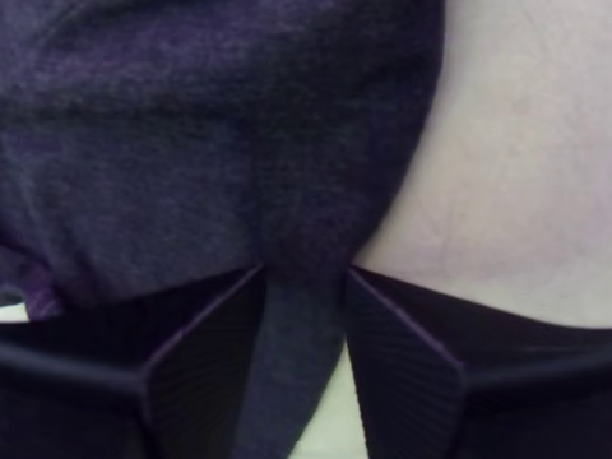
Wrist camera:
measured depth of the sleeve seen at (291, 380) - 14.1 centimeters
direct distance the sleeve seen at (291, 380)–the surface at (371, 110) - 9.3 centimeters
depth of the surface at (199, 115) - 9.9 centimeters
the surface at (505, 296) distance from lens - 10.8 centimeters
